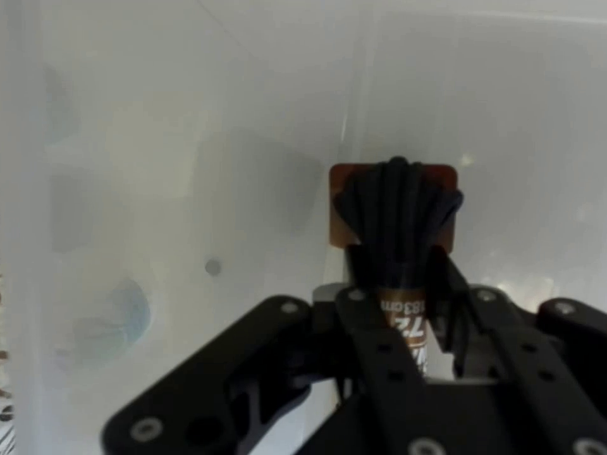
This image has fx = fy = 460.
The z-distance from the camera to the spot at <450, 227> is 16.5 centimetres.
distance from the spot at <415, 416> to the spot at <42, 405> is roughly 27.5 centimetres
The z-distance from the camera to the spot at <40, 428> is 29.9 centimetres.
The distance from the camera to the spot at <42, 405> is 27.6 centimetres.
